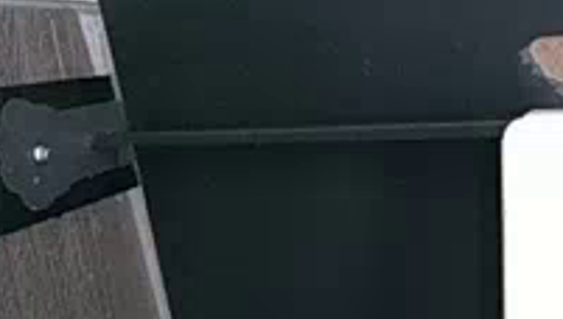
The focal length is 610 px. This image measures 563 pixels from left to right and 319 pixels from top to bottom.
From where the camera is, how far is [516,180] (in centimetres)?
28.3

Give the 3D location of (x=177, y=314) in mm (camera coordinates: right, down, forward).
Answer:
(-79, 121, 470)

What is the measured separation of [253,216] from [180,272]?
0.282 feet

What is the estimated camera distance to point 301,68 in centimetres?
36.1

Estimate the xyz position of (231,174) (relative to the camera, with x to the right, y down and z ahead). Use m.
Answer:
(-0.032, 0.011, 0.411)

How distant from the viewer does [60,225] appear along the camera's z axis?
0.399 meters

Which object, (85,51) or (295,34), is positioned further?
(85,51)

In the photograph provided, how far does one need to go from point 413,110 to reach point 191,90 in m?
0.148

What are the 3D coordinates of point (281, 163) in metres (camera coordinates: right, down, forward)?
(0.001, 0.003, 0.388)

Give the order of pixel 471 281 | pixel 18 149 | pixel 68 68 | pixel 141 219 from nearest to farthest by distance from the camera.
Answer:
pixel 471 281 < pixel 18 149 < pixel 68 68 < pixel 141 219

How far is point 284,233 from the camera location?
40.0 centimetres

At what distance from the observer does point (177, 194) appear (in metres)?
0.439

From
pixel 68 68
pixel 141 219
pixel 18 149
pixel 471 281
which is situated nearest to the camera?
pixel 471 281

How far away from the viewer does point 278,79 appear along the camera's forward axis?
14.56 inches

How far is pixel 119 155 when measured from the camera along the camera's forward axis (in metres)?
0.437

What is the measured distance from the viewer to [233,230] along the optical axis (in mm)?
421

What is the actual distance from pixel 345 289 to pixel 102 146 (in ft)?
0.609

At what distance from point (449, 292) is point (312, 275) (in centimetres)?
9.3

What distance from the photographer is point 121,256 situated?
0.443 meters

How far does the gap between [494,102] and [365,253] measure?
12.3cm

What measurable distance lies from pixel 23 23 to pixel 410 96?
0.767ft

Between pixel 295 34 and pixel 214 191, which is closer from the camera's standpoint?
pixel 295 34
